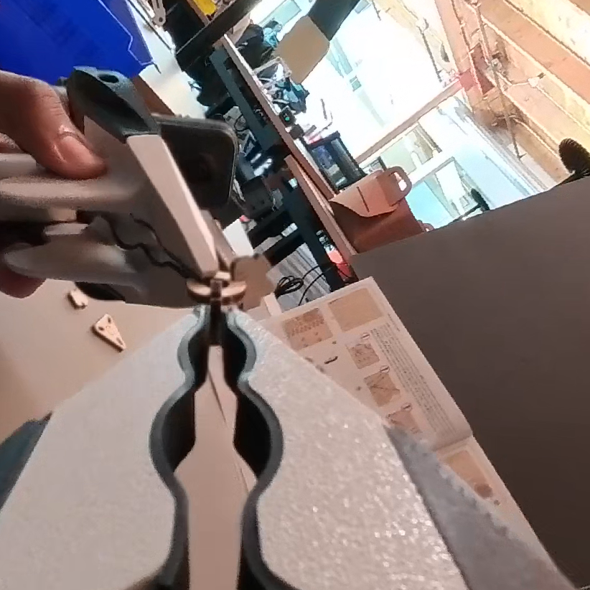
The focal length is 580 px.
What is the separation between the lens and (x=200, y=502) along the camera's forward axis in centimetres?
35.7

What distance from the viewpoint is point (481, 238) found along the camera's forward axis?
1.915ft

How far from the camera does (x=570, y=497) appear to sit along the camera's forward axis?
0.414 m

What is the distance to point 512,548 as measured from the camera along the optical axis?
7.5cm

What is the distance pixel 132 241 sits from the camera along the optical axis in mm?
212
